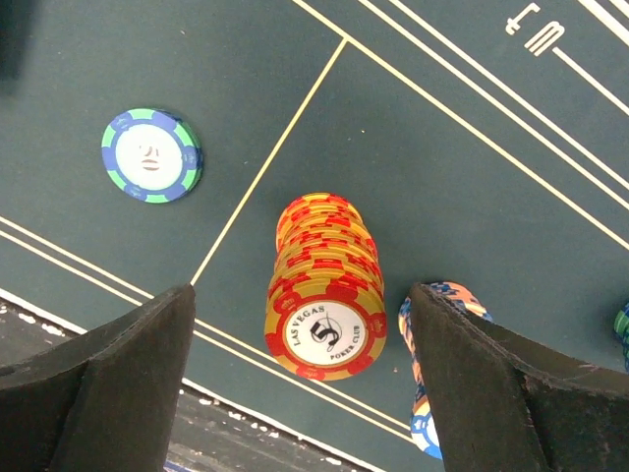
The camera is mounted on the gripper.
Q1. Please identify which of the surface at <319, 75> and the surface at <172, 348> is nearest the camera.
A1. Checking the surface at <319, 75> against the surface at <172, 348>, the one with less depth is the surface at <172, 348>.

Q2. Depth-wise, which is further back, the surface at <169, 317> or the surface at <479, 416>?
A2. Between the surface at <169, 317> and the surface at <479, 416>, the object deeper in the scene is the surface at <169, 317>.

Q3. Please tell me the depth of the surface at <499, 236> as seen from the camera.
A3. Judging by eye, the surface at <499, 236> is 0.197 m from the camera.

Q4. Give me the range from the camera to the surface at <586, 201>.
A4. From the viewpoint of this photo, the surface at <586, 201> is 0.189 m away.

